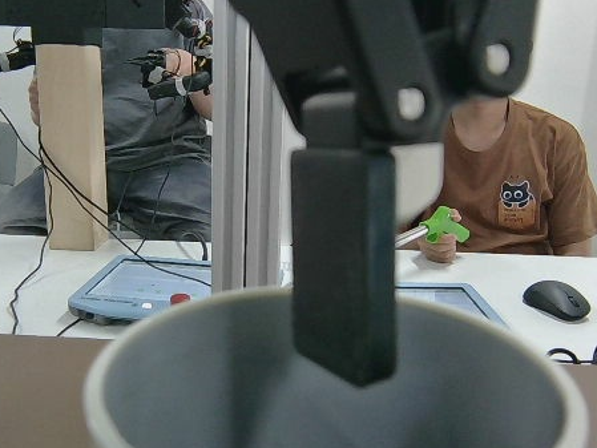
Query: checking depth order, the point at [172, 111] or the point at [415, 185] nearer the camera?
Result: In the comparison between the point at [172, 111] and the point at [415, 185], the closer to the camera is the point at [415, 185].
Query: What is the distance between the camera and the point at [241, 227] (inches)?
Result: The camera is separated from the point at [241, 227] by 21.1 inches.
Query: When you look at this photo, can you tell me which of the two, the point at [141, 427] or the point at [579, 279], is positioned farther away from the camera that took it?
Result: Ranking the point at [141, 427] and the point at [579, 279] by depth, the farther comes out as the point at [579, 279].
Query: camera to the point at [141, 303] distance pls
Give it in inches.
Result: From where the picture was taken, the point at [141, 303] is about 34.3 inches away.
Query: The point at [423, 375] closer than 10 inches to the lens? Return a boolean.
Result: true
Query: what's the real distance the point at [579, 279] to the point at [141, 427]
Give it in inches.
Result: Straight-line distance, the point at [579, 279] to the point at [141, 427]: 45.9 inches.
